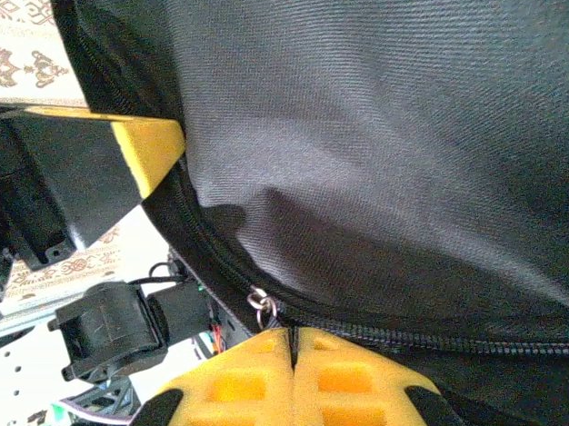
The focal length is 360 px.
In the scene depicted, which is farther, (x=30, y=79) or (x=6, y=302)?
(x=6, y=302)

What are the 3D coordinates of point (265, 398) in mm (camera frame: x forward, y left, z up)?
(61, 3, -32)

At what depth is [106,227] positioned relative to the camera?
0.155 m

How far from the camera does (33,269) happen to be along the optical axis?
152 millimetres

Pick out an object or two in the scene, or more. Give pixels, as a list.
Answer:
- tiny pull ring [260,302]
- zip [431,339]

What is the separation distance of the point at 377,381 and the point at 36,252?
14.8 centimetres

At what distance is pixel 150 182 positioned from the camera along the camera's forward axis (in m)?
0.158

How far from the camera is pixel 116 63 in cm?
16.5

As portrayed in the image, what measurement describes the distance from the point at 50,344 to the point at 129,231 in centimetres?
33.3

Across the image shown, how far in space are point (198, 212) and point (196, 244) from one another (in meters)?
0.016

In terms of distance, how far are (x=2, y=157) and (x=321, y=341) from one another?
134 mm

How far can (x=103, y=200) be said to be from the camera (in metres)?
0.151

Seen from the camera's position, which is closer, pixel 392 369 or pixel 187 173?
pixel 392 369

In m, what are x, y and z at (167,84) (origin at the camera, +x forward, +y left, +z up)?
(0.165, 0.055, 0.060)

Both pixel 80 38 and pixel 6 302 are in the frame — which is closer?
pixel 80 38

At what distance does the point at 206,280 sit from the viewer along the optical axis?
14.7 cm

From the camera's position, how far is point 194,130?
0.155 meters

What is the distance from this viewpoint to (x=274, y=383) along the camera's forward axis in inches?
2.57
